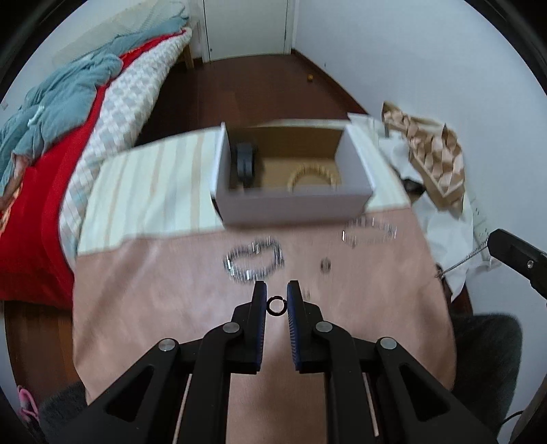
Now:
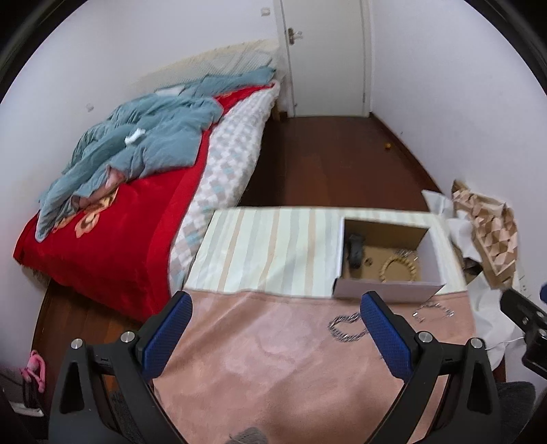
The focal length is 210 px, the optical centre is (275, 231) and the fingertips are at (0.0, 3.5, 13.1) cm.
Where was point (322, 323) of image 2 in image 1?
[217, 263]
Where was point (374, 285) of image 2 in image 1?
[274, 200]
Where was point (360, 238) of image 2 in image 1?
[249, 146]
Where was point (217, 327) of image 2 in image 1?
[104, 290]
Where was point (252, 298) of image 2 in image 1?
[134, 246]
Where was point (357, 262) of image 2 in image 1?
[247, 175]
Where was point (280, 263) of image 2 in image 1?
[161, 196]
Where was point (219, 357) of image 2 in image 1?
[116, 326]
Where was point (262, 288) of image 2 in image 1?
[141, 231]
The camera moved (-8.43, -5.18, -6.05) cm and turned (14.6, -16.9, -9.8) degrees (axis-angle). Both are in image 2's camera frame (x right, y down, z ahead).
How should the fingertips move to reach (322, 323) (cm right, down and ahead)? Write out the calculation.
Same point in image 1: (217, 263)
Lens distortion: too large to triangulate
Estimated depth ≈ 30.1 cm
Right of the camera ≈ 7.4 cm
Down from the camera ≈ 14.4 cm
From the fingertips = (right, down, depth) - fingertips = (7.4, 14.4, 30.1) - (0.0, 3.5, 13.1) = (7.4, 10.9, 17.0) cm
Would the fingertips close on that exact spot? no
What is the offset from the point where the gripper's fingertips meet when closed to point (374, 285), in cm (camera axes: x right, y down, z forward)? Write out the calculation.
Same point in image 1: (274, 200)
Lens distortion: too large to triangulate
Estimated depth ≈ 27.0 cm
Right of the camera ≈ 14.2 cm
Down from the camera ≈ 7.7 cm
From the fingertips = (right, down, depth) - fingertips = (14.2, 7.7, 27.0) - (0.0, 3.5, 13.1) = (14.2, 4.2, 13.9) cm
Would the fingertips close on that exact spot? no
